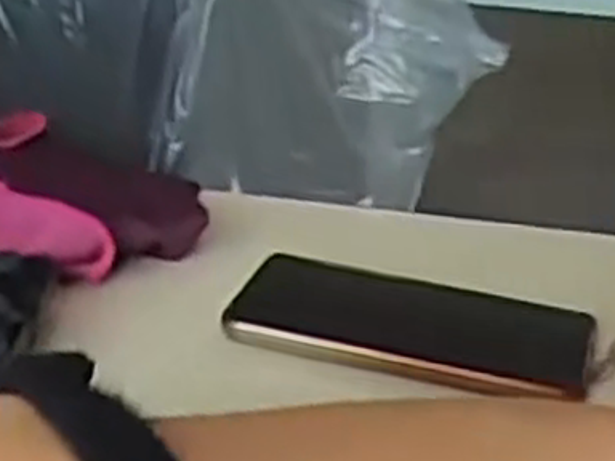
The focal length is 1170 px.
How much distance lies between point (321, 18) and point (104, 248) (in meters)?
0.338

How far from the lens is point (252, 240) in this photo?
0.647 m

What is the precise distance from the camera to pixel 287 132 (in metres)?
0.903

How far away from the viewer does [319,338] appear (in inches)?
20.33

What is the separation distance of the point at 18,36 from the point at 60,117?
6.8 cm

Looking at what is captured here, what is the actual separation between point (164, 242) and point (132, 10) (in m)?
0.275

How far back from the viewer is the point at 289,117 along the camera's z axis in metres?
0.896

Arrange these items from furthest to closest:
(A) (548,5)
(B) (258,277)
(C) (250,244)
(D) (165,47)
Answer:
(A) (548,5) > (D) (165,47) > (C) (250,244) > (B) (258,277)

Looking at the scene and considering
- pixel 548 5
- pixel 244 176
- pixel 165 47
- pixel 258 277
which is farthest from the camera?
pixel 548 5

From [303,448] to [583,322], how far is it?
0.983 ft

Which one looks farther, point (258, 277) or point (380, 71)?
point (380, 71)

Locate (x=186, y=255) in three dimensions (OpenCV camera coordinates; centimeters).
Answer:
(-6.4, 1.3, 62.1)

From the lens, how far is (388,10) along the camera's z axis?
33.37 inches

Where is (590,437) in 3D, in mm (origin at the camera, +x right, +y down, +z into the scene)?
(78, 57, 322)

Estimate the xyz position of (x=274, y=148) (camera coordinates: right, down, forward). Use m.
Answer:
(-0.025, -0.064, 0.912)

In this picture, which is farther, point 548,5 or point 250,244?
point 548,5

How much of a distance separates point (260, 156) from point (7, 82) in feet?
0.644

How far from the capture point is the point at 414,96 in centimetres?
86.5

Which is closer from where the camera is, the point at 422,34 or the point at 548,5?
the point at 422,34

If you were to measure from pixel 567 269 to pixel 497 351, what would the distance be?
192 mm

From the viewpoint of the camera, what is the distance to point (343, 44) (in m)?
0.859

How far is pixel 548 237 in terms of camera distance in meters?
0.678

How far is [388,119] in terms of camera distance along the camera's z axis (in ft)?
2.896
